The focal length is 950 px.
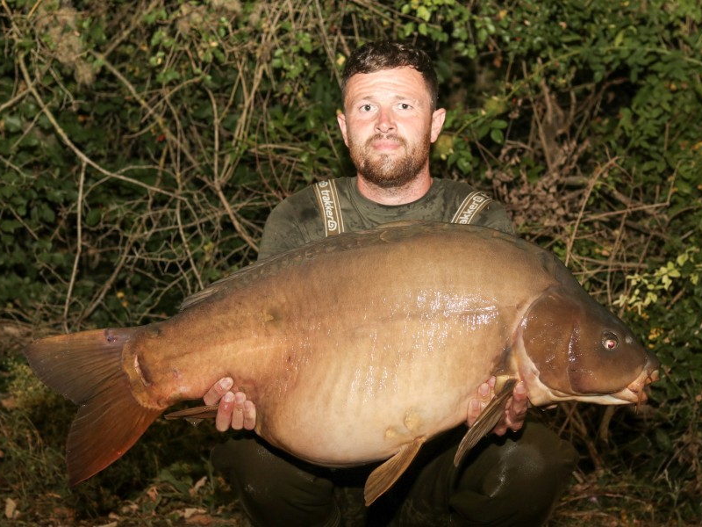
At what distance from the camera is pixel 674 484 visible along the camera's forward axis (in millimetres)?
3604

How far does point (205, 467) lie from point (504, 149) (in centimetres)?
179

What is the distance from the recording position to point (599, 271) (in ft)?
13.3

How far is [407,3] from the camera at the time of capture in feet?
14.0

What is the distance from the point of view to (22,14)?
4.34 meters

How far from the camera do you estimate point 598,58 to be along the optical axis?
4188 millimetres

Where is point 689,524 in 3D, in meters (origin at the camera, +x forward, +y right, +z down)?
(3.45, 1.23, 0.95)

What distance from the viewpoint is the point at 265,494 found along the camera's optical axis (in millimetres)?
2653

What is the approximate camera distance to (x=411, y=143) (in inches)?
112

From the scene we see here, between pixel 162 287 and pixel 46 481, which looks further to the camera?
pixel 162 287

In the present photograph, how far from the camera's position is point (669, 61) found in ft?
13.3

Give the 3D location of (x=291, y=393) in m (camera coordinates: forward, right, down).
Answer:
(2.25, -0.14, 0.31)

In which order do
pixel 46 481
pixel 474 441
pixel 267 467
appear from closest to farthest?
pixel 474 441
pixel 267 467
pixel 46 481

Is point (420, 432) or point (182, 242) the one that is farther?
point (182, 242)

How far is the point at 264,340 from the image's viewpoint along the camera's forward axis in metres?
2.25

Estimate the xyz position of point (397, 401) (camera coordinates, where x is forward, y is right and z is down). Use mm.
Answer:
(2172, 107, 316)

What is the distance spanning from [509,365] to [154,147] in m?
2.88

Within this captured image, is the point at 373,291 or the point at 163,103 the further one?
the point at 163,103

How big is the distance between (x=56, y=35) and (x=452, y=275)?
2.79 metres

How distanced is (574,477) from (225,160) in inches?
82.9

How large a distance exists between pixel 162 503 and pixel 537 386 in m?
1.89

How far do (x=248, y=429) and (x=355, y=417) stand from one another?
0.32 meters

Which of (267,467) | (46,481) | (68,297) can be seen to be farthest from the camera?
(68,297)
